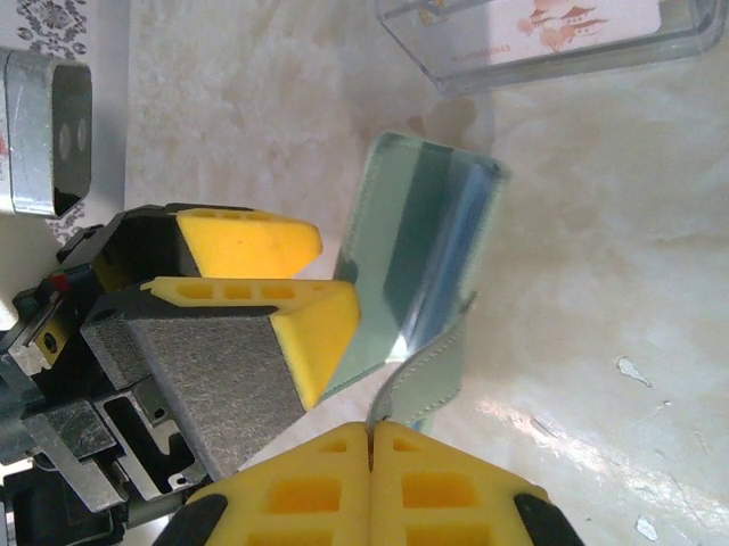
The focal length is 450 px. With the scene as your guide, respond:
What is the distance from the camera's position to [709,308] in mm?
137

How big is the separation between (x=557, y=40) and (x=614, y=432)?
14.0cm

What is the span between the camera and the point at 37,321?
0.416 feet

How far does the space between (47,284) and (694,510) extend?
0.716ft

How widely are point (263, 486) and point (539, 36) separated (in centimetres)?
16.6

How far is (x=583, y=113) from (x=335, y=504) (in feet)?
0.516

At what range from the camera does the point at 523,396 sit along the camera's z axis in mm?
184

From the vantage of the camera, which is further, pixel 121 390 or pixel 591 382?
pixel 591 382

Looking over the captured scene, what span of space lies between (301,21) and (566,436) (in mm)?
281

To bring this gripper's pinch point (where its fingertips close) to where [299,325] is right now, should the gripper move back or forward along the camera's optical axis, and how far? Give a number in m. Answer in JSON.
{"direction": "forward", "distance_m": 0.029}

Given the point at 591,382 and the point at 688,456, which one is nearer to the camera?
the point at 688,456

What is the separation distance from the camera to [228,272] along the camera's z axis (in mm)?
201

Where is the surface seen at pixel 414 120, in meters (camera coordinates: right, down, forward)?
(0.024, -0.078, 0.221)

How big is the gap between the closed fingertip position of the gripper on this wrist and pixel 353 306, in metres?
0.058

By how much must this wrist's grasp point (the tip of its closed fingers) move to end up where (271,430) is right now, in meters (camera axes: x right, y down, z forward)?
(-0.028, 0.009, 0.036)

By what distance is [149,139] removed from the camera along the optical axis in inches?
19.94

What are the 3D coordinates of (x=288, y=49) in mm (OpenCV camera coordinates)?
(-51, -153, 299)

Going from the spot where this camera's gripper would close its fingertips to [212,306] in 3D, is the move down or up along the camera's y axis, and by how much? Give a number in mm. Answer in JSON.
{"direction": "up", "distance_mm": 28}

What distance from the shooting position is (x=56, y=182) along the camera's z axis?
12.2 centimetres

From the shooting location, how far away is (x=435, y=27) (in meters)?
0.174

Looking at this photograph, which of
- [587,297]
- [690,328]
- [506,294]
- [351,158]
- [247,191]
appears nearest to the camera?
[690,328]

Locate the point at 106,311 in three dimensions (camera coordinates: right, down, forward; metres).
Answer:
(-0.067, 0.009, 0.115)

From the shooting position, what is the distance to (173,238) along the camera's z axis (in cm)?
19.0

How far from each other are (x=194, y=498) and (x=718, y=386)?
15.2 cm

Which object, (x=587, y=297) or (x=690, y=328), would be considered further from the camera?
(x=587, y=297)

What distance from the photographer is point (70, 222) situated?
1.991 ft

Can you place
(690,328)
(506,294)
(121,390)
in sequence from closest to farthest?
1. (121,390)
2. (690,328)
3. (506,294)
